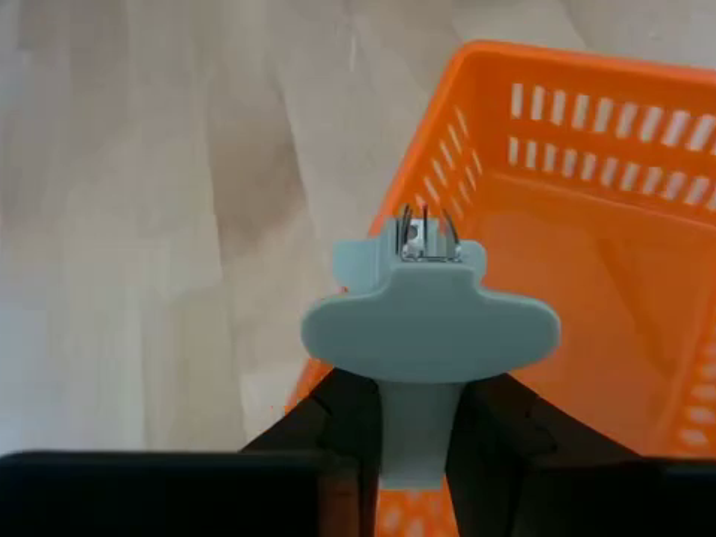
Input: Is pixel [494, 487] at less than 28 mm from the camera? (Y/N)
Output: N
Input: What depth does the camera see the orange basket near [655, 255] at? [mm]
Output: 173 mm
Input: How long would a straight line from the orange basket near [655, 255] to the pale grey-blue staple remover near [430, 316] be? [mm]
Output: 140 mm
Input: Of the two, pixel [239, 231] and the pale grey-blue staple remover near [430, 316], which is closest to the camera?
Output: the pale grey-blue staple remover near [430, 316]
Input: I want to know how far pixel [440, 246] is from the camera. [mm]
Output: 78 mm
